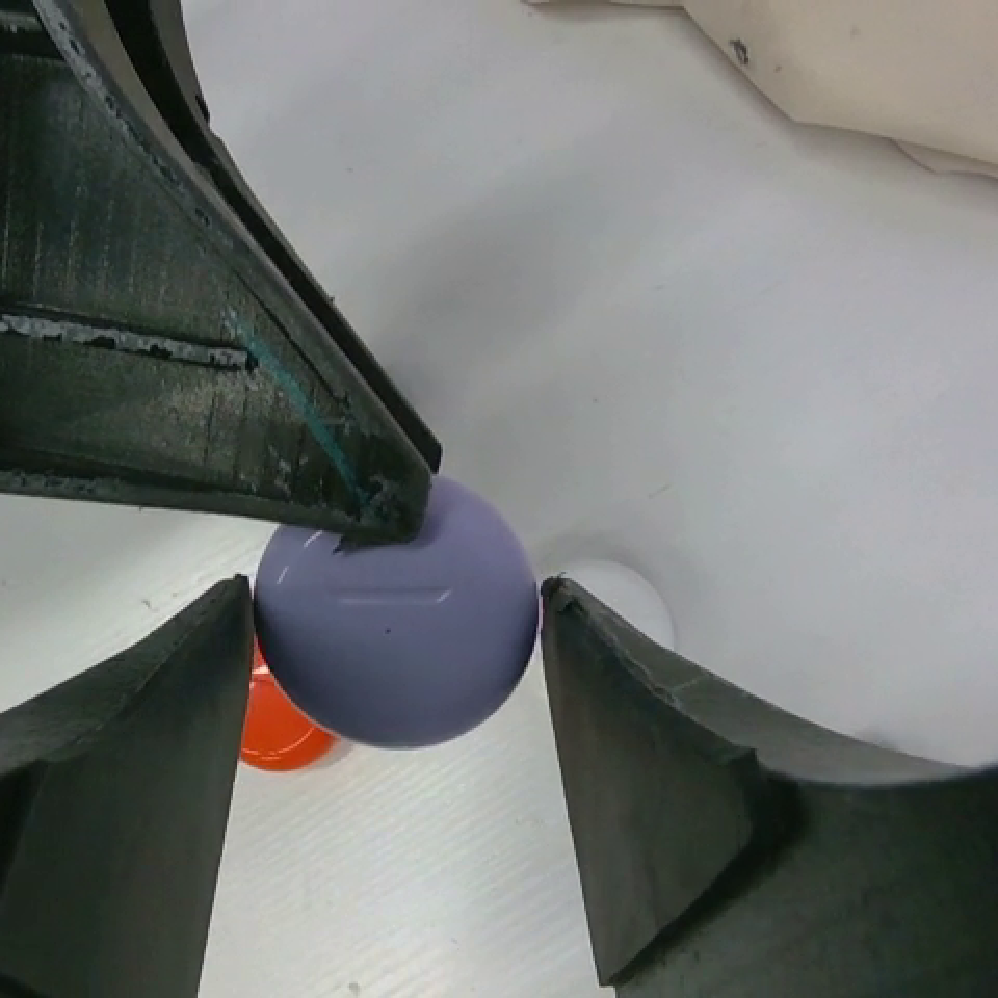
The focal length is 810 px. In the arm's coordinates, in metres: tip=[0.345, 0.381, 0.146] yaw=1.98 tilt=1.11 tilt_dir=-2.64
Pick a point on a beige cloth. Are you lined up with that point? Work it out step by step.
Beige cloth: at (963, 82)
Spot straight below the gripper: (397, 593)
Error right in the picture ~ 0.157 m
Error up in the picture ~ 0.163 m
Picture right, in the arm's axes = (cos(yaw), sin(yaw)) = (cos(1.98), sin(1.98)) = (-0.398, 0.917)
Picture up, in the arm's axes = (-sin(yaw), cos(yaw)) = (-0.917, -0.398)
Move = error right * picture right + error up * picture up = 0.157 * (-0.398, 0.917) + 0.163 * (-0.917, -0.398) = (-0.212, 0.079) m
Target = tip + move = (0.345, 0.381) + (-0.212, 0.079) = (0.133, 0.460) m
Length of the move = sqrt((-0.212)**2 + 0.079**2) = 0.226 m
Lined up (within 0.02 m)? 0.226 >= 0.02, so no
